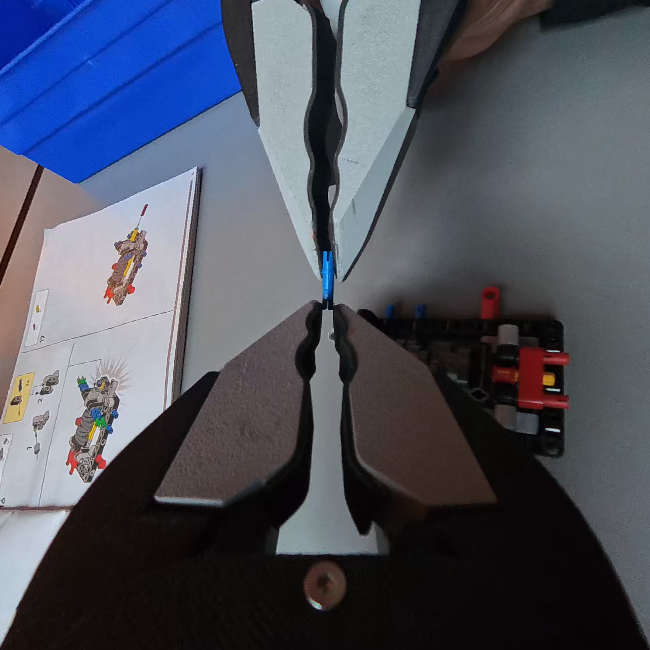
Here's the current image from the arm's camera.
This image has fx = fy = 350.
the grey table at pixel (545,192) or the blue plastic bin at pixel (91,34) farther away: the blue plastic bin
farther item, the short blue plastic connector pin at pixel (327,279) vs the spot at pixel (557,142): the spot at pixel (557,142)
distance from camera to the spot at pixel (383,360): 3.9 in
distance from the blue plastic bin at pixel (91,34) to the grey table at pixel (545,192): 12.8 in
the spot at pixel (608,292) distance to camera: 5.9 in
